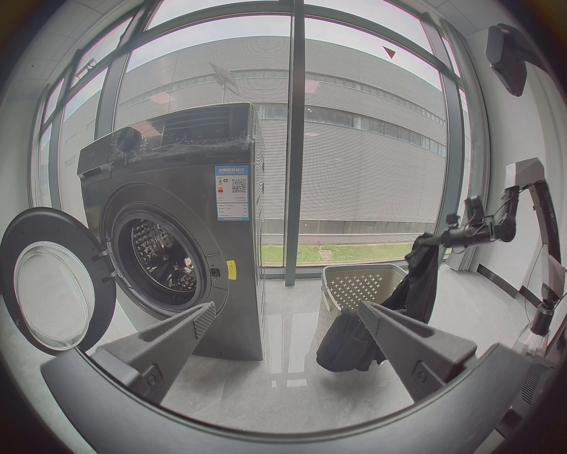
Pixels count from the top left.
Operator: What is the distance between the camera and the point at (331, 355)? (in mm)
Robot: ~392 mm.
Operator: Give the depth of the point at (334, 195) relative to the camera. (in mm)
Robot: ~973 mm.
Operator: From where this photo was taken, how far away is the point at (331, 234)? (in mm)
Robot: ~1064 mm.
Operator: Which of the point at (309, 188) and the point at (202, 178) is at the front, depth-wise?
Robot: The point at (202, 178).
